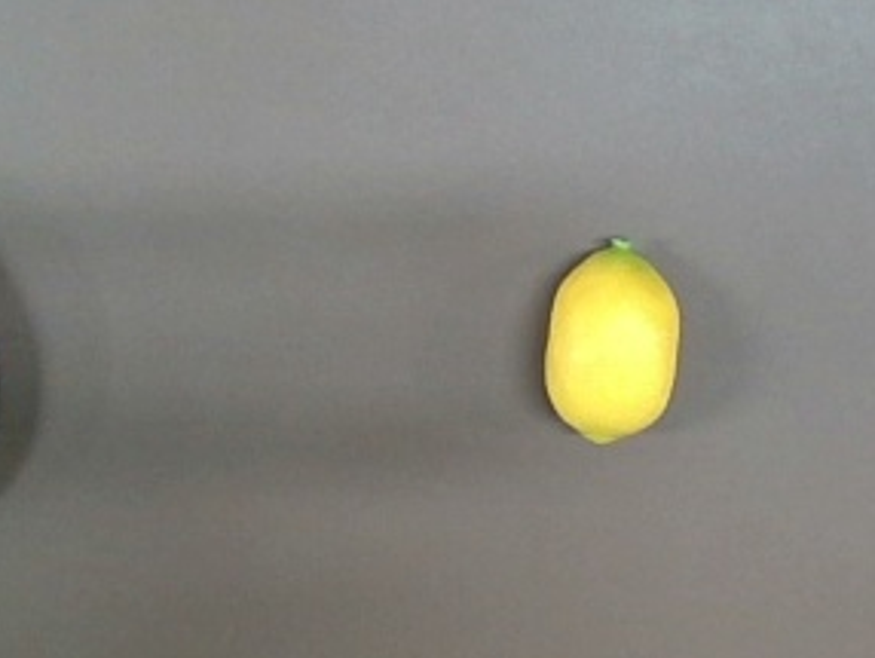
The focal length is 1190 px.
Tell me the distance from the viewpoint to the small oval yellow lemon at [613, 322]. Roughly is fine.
I'd estimate 52 cm.
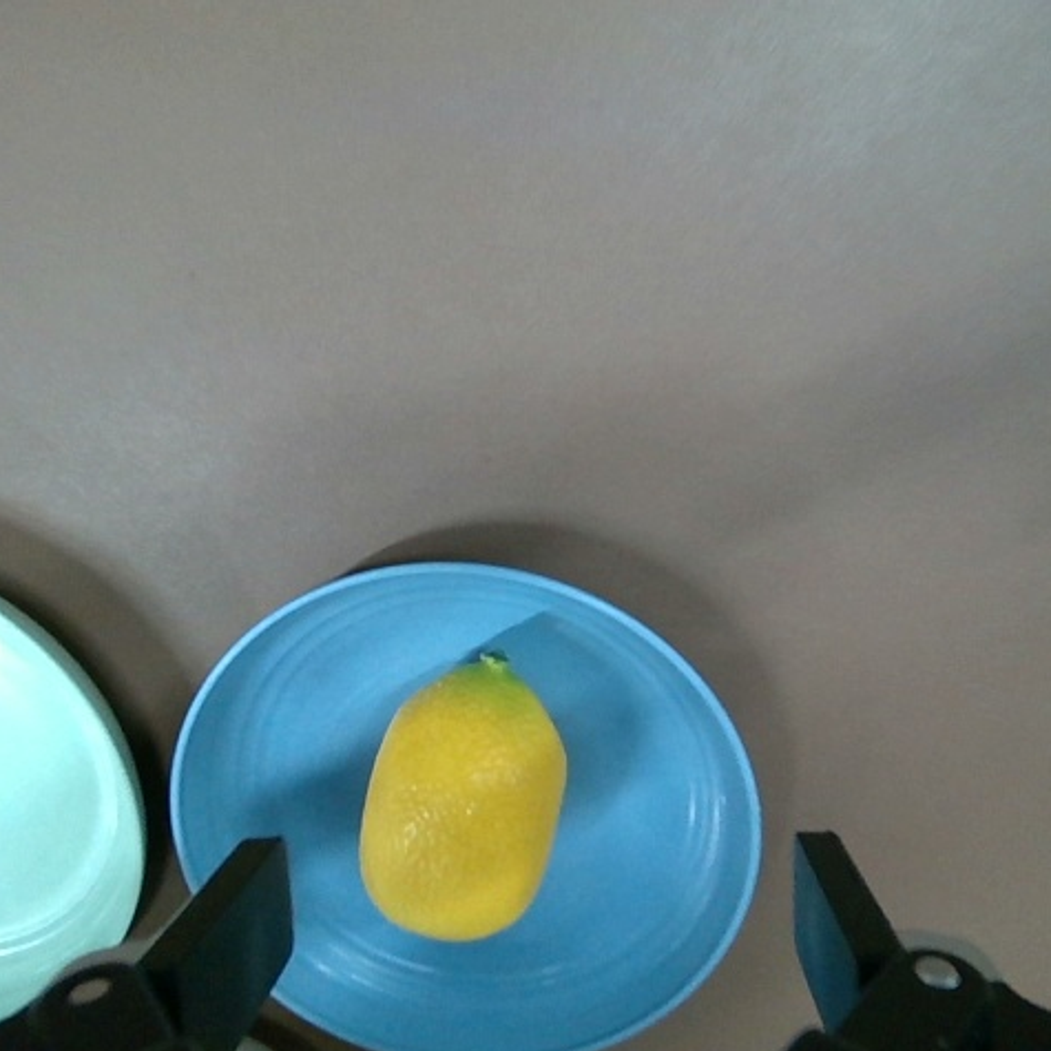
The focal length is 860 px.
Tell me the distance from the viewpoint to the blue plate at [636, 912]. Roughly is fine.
I'd estimate 31 cm.
